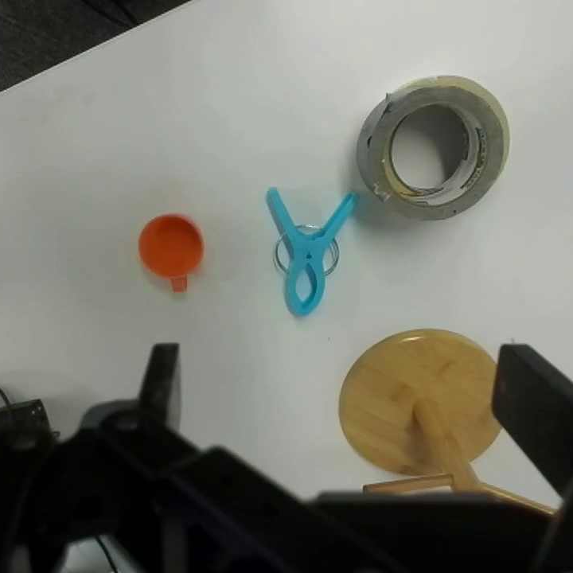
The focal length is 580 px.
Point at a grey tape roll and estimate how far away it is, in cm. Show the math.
Location: (451, 92)
Edge pixels: (385, 99), (484, 193)
Size in the image = sqrt((484 - 385)^2 + (193 - 99)^2) = 137 px
Physical size: about 11.1 cm
Depth = focal length * physical size / size in the image = 580 * 11.1 / 137 = 47.0 cm
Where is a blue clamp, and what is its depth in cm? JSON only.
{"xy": [305, 243], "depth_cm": 52.5}
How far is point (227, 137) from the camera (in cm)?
51.6
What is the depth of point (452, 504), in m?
0.095
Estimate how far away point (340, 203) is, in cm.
53.1
